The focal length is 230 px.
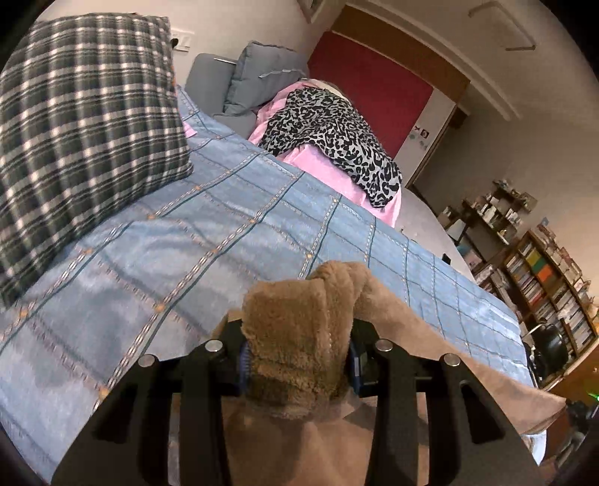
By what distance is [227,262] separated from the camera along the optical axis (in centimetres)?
32.2

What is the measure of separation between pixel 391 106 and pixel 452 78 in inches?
54.77

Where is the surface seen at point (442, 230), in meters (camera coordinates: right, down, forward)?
(1.501, -0.160, 2.026)

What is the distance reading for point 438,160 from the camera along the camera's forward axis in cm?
444.9

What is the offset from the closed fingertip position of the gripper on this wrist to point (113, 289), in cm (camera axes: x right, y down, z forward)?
(-21.1, 1.6, 6.9)

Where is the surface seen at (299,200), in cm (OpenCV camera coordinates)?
(0.7, -11.0, 55.9)

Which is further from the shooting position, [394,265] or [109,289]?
[394,265]

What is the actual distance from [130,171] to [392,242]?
2.158ft

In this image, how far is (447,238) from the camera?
6.204ft

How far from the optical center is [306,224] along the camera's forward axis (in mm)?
501

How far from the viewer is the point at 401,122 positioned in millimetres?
2819

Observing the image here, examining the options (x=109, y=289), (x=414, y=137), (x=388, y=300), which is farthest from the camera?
(x=414, y=137)

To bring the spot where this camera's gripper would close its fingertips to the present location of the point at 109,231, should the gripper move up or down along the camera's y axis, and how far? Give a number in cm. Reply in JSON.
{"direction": "up", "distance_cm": 5.4}

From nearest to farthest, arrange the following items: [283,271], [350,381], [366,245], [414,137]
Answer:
1. [350,381]
2. [283,271]
3. [366,245]
4. [414,137]

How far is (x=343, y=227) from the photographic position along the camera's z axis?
0.58 meters

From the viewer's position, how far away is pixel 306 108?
114.4 centimetres

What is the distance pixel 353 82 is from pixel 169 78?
333.9 centimetres

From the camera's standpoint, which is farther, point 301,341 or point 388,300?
point 388,300

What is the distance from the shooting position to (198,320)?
0.786 ft

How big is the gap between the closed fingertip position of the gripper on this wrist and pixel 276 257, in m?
0.26

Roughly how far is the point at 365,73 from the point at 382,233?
126.94 inches

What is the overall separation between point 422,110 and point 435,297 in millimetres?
3349

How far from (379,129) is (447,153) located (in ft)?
8.51

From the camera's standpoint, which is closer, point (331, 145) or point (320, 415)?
point (320, 415)

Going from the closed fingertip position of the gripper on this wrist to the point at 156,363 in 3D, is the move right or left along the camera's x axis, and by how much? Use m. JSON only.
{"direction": "left", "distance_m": 0.049}

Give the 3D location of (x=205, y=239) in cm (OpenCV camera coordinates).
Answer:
(-13.8, -0.9, 32.7)

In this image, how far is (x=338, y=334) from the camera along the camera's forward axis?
8.5 cm
